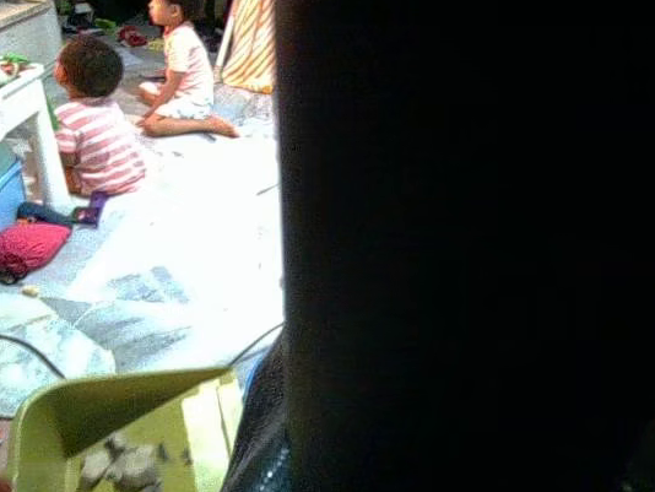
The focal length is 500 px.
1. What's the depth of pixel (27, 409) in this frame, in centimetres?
Close to 57.5cm.
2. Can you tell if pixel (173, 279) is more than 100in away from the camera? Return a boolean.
False
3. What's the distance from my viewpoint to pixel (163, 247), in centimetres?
About 138.5cm from the camera.
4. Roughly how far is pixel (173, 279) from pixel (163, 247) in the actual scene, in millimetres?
Roughly 136mm in a straight line.
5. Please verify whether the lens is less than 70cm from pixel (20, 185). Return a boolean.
False
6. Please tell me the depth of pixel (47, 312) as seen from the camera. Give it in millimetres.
1154mm, roughly.
